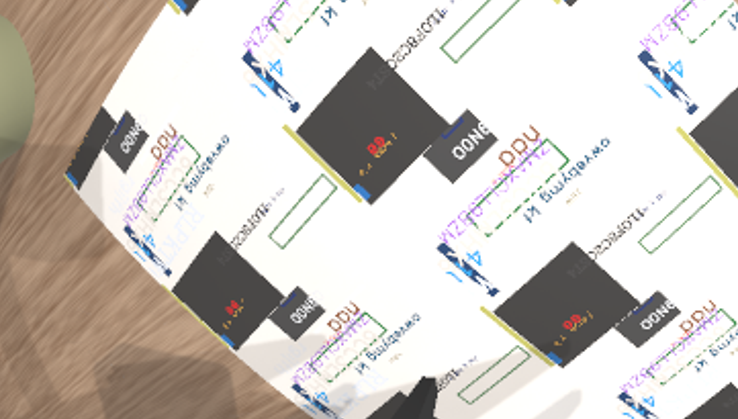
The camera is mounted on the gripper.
**Tell me how far into the scene the point at <342, 156> sits, measured from the camera.**
roughly 184 millimetres

**What is the true 3D distance from the point at <342, 156> to the point at <581, 86>?**
roughly 76 millimetres

**The point at <591, 70> — depth?**
roughly 156 millimetres

**How far does the point at <467, 375> lie from the point of view of this shot?**
roughly 202 millimetres

**how far between the point at <591, 70> and the point at <467, 375>**
roughly 113 millimetres

**what depth is the point at <669, 311> at**
roughly 176 millimetres

**Please compute the straight-line distance between the point at <669, 311> and the point at <354, 101>.**
roughly 122 millimetres

**Guess how far the point at <602, 221> is from the lens.**
roughly 171 millimetres

